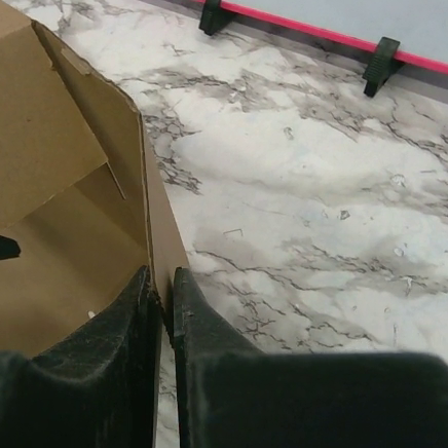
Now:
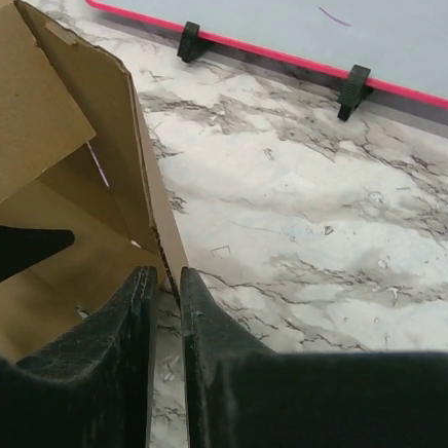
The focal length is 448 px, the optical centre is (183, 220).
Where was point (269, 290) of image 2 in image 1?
[279, 275]
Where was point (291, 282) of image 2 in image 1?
[301, 267]
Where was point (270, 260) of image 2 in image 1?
[282, 244]
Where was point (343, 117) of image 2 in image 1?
[369, 93]
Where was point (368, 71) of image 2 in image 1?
[397, 44]
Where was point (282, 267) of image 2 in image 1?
[293, 252]
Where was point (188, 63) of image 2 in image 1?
[211, 35]
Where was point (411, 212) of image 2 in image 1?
[435, 197]
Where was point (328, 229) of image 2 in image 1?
[344, 214]
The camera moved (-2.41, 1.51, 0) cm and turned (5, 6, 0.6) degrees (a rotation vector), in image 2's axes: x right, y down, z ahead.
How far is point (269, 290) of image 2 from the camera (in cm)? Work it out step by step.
Match in image 1: (279, 275)
Lens distortion: small
With the camera's turn undone = (279, 275) rotated by (-5, -6, -0.6) degrees = (233, 313)
Shift in x = 233 - 269 = -36 px
Pixels from centre = 233 - 183 = 50 px
Depth = (focal length × move right - pixels from centre × move ahead) / shift = (448 × (-2.41) - 50 × 0) / (-36) = (-1079.68 - 0) / (-36) = -1079.68 / (-36) = 30.0 cm
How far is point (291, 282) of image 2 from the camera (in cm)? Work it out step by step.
Match in image 1: (301, 267)
Lens distortion: small
With the camera's turn undone = (301, 267) rotated by (-5, -6, -0.6) degrees = (254, 305)
Shift in x = 254 - 291 = -37 px
Pixels from centre = 254 - 183 = 71 px
Depth = (focal length × move right - pixels from centre × move ahead) / shift = (448 × (-2.41) - 71 × 0) / (-37) = (-1079.68 - 0) / (-37) = -1079.68 / (-37) = 29.2 cm
